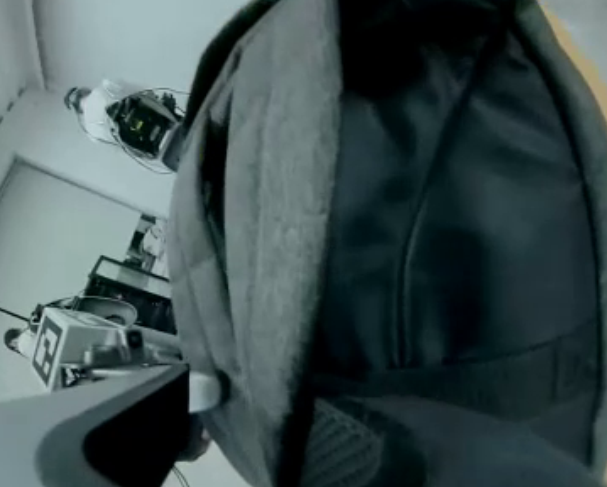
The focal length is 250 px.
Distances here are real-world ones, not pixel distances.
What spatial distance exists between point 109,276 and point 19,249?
3.796ft

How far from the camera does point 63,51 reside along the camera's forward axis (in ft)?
4.796

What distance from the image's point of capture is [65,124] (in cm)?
200.7

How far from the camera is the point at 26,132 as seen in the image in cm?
168.7

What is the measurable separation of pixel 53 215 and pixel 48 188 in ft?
1.141

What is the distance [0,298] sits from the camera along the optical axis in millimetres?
1525

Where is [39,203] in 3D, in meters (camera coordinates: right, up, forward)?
(-2.941, 0.493, 1.915)

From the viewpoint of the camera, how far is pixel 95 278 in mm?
2013

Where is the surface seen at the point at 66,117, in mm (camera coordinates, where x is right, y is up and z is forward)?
(-2691, 1572, 2016)

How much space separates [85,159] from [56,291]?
160.7 cm

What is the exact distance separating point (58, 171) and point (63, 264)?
110.2cm

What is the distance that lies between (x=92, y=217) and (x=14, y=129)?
1478 millimetres

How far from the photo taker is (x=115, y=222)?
253.8 centimetres

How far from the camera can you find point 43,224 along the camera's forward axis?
1934mm

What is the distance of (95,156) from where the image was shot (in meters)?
2.265

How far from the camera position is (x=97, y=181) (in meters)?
2.281

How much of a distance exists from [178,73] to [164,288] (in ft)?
7.604

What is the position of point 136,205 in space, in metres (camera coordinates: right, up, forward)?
(-1.974, 0.478, 2.607)
